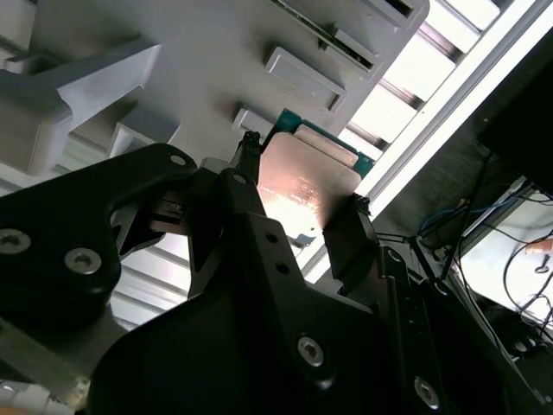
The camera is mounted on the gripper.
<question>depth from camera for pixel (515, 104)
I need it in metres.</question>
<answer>~1.056 metres</answer>
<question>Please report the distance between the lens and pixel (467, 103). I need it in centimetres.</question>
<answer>~25.7 centimetres</answer>
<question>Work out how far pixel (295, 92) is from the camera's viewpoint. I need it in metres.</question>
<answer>~0.245 metres</answer>
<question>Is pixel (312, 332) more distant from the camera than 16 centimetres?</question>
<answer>No</answer>
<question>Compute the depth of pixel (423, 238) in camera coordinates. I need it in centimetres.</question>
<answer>~133.8 centimetres</answer>
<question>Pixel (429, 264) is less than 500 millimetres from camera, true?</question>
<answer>No</answer>
